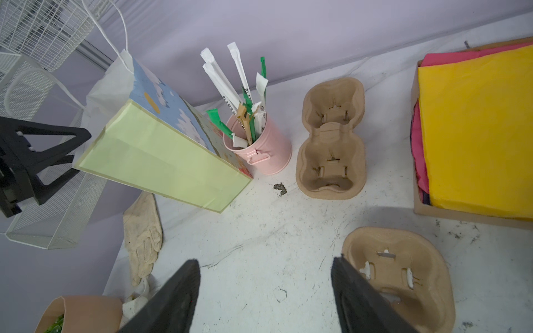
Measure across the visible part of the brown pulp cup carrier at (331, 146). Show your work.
Actual size ≈ 21.1 cm
Edge pixels: (331, 80), (331, 199)
Size in pixels = 199 − 80 = 119 px
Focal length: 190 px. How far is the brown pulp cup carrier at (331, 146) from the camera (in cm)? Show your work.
Distance = focal length × actual size / size in pixels = 190 × 21.1 / 119 = 33.7 cm
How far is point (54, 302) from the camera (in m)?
0.42
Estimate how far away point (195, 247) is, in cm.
43.3
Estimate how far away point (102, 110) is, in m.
0.34
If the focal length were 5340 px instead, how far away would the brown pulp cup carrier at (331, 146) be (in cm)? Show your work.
Distance = focal length × actual size / size in pixels = 5340 × 21.1 / 119 = 946.8 cm
